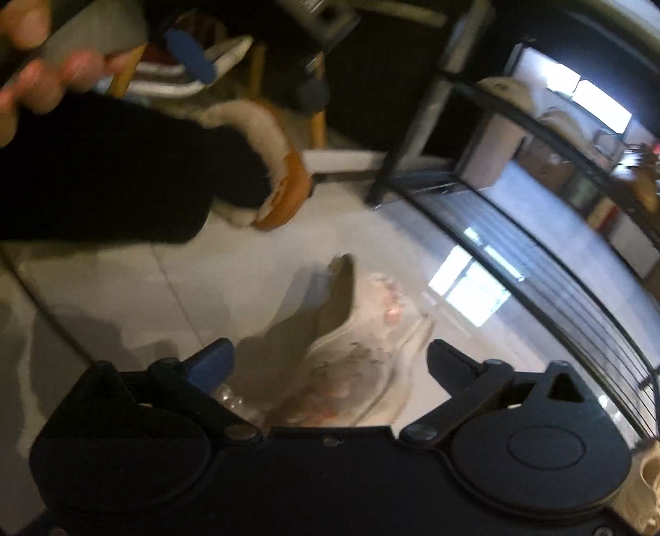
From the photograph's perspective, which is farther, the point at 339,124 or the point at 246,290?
the point at 339,124

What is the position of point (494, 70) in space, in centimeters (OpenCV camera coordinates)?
(35.2, -43.7, 49.4)

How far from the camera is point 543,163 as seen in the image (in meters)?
2.09

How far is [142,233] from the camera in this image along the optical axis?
25.2 cm

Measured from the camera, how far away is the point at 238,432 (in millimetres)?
55

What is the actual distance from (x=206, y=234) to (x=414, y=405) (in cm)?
28.1

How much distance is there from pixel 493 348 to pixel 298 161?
1.101 ft

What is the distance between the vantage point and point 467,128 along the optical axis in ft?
1.97

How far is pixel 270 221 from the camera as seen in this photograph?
34.9 centimetres

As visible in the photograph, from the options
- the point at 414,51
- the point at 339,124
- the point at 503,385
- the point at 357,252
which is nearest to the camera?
the point at 503,385

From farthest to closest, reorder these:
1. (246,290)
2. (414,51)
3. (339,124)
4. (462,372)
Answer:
(339,124) → (414,51) → (246,290) → (462,372)

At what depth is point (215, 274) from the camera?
290mm

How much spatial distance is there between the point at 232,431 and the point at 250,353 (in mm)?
197

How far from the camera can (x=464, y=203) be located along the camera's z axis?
687 millimetres

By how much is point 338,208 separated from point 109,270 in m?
0.33

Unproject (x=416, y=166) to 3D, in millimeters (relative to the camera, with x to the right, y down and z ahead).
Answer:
(168, -209, 572)

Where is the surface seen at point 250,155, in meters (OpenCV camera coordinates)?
(-0.088, -0.127, 0.312)

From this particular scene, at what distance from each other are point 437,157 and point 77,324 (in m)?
0.68

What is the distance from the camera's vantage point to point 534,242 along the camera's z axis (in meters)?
0.59

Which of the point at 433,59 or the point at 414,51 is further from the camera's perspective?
the point at 414,51

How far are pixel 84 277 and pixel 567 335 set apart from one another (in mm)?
583

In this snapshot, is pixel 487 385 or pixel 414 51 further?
pixel 414 51

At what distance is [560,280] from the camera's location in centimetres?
60.0
